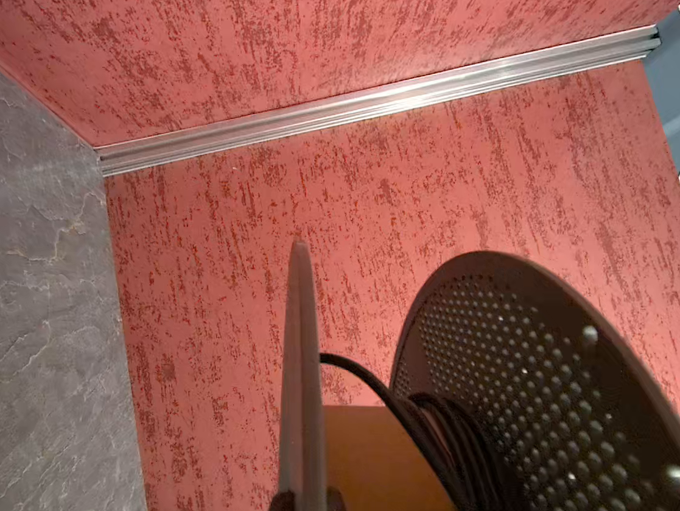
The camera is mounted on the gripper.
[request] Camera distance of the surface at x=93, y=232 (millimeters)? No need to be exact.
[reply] 543
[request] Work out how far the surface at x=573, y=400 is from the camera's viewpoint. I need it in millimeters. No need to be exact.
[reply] 98
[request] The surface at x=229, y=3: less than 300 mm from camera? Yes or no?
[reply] no
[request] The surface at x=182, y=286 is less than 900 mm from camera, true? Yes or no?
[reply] yes
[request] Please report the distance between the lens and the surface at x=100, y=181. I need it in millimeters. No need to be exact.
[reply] 593
